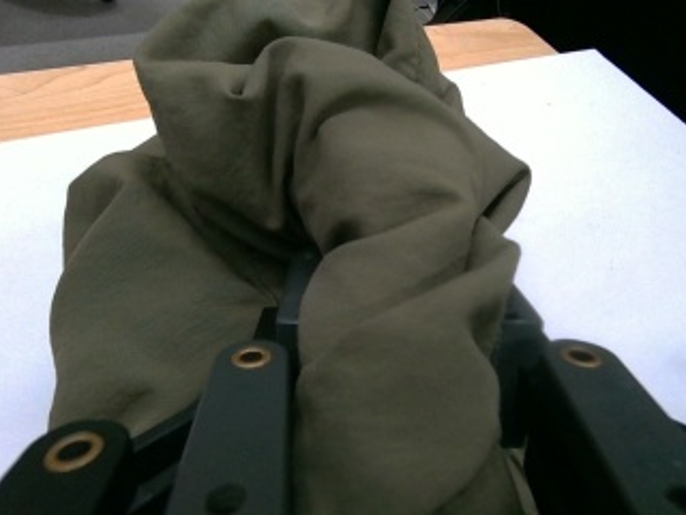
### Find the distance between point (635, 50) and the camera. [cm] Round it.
~111 cm

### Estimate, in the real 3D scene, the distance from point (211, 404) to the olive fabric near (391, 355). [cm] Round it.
~3 cm

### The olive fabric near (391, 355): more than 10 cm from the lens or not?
No

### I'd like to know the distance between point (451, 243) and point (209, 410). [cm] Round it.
~5 cm

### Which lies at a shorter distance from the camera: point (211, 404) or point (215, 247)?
Point (211, 404)

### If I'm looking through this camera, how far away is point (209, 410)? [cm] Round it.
~6 cm

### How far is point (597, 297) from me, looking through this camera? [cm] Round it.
~26 cm

